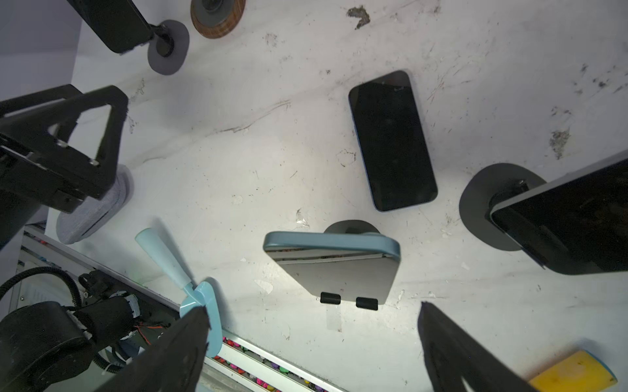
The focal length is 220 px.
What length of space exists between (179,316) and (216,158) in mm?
239

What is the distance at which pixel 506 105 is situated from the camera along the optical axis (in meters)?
0.236

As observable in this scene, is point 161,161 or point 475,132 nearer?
point 475,132

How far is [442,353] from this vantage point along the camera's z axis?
7.8 cm

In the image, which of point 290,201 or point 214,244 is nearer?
point 290,201

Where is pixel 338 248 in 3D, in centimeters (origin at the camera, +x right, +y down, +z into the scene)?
(1.2, 2.4, 9.7)

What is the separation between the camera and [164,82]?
0.363 meters

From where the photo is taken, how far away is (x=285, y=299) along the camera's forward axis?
0.298 m

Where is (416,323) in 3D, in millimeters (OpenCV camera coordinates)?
(123, 145, 255)

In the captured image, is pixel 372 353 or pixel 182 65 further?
pixel 182 65

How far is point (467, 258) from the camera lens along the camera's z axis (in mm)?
243

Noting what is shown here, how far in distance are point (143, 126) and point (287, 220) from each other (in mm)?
296

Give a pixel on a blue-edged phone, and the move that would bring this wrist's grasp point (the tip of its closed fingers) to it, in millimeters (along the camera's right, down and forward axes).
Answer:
(331, 261), offset (12, -15, 21)

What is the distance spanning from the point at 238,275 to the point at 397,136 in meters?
0.276

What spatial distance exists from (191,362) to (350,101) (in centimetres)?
26.5

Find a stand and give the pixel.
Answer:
(481, 208)

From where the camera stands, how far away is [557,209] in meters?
0.152

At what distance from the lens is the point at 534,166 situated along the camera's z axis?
0.752 ft

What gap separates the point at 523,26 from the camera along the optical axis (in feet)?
0.767
